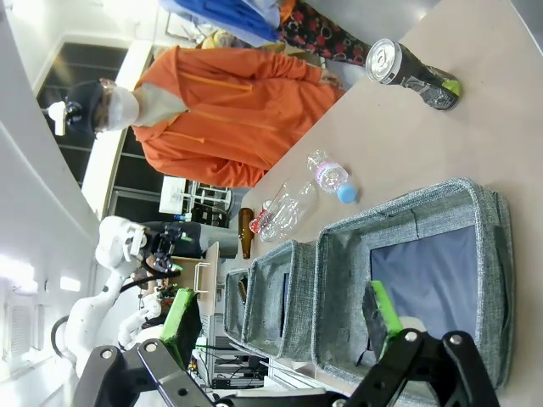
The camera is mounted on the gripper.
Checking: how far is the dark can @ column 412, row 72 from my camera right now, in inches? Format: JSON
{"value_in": 11.8}
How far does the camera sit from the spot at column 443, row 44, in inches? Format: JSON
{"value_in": 14.2}
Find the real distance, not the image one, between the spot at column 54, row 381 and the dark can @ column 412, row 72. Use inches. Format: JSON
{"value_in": 161.1}
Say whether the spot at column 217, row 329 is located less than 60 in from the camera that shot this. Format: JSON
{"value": false}
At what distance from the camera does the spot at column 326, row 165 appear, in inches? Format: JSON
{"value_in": 25.8}
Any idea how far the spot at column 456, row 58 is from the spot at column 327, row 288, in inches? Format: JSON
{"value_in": 15.7}
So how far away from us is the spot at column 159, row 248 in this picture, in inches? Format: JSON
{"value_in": 36.4}
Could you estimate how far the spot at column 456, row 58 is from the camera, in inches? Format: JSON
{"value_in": 13.3}
